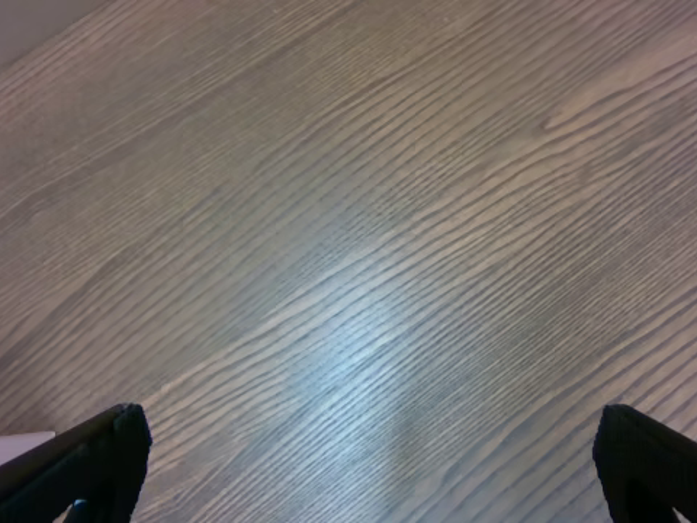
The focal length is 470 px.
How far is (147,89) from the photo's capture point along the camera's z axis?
446mm

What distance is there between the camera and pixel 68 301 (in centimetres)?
39.8

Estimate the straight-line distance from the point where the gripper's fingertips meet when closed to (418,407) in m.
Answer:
0.253

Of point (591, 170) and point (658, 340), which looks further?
point (591, 170)

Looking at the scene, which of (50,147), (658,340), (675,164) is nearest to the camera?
(658,340)

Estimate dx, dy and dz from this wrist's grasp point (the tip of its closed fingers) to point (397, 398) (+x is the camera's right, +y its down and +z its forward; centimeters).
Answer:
(3.2, 6.4, 24.2)

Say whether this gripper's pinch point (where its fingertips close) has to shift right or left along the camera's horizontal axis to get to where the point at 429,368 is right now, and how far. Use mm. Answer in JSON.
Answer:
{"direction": "right", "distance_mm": 56}

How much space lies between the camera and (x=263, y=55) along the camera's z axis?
437mm

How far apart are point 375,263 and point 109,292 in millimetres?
221

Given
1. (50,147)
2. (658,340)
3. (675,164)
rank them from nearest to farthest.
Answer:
1. (658,340)
2. (675,164)
3. (50,147)

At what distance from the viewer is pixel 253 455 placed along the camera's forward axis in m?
0.342

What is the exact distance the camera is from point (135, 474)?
9.4cm

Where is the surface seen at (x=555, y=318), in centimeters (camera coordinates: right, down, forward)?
(15.0, 4.1, 33.5)

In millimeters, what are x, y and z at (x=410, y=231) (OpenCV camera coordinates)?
(49, -23, 370)

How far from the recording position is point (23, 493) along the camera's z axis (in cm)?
6.5

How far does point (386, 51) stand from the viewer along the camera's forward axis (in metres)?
0.418

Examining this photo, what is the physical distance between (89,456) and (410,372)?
281 millimetres

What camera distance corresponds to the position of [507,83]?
0.392 metres

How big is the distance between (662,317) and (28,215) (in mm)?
525

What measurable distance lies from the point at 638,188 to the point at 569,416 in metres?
0.180

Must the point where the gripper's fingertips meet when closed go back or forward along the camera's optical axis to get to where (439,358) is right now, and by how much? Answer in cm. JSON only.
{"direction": "forward", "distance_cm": 24.5}

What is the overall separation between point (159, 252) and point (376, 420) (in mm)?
224

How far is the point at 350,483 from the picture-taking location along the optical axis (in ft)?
1.073

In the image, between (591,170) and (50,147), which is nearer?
(591,170)

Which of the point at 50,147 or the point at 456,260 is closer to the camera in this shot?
the point at 456,260

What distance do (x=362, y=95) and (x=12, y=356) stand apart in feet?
1.193

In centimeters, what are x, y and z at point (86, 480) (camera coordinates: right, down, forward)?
(-4.3, 3.6, 7.8)
